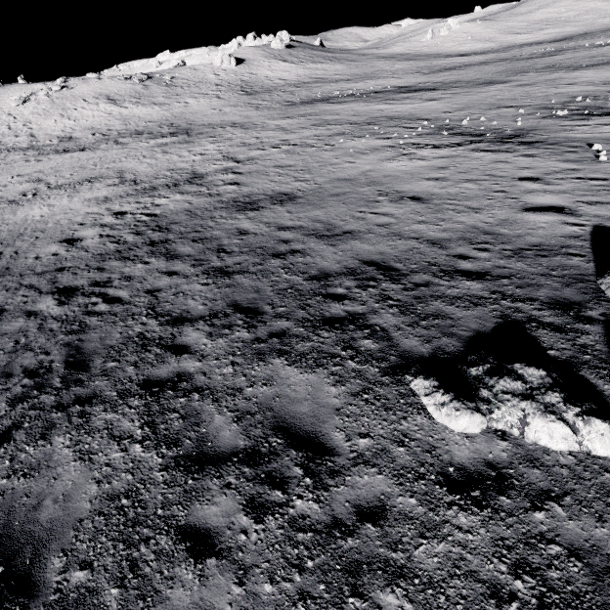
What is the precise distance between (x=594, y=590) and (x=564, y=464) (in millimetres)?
1428

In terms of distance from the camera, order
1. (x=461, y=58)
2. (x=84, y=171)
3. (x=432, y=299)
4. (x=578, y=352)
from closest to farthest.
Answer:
1. (x=578, y=352)
2. (x=432, y=299)
3. (x=84, y=171)
4. (x=461, y=58)

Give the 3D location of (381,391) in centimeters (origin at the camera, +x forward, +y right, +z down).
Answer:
(569, 141, 158)

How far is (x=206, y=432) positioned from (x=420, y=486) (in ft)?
11.6

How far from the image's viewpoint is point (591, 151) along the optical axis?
14.9 meters

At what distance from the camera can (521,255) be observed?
9025 millimetres

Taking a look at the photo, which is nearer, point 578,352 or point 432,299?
point 578,352

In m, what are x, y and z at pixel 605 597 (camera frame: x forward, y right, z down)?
(3.22, 3.15, 3.06)

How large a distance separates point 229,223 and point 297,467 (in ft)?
36.8

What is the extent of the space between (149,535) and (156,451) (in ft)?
4.16

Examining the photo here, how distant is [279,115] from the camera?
1291 inches

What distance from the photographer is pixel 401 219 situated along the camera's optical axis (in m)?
11.9

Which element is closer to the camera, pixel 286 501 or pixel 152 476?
pixel 286 501

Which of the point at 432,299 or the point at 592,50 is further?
the point at 592,50

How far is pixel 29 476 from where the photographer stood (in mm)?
5110

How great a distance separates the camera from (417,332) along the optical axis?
22.5 feet

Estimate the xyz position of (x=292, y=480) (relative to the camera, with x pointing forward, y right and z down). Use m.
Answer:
(4.64, -0.18, 2.62)

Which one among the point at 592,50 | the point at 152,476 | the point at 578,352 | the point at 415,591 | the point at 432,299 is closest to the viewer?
the point at 415,591

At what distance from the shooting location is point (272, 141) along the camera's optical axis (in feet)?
80.8

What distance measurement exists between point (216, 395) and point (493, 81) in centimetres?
4438

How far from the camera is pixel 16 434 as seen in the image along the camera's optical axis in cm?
580

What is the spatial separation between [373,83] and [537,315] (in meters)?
49.6

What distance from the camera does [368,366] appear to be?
623cm
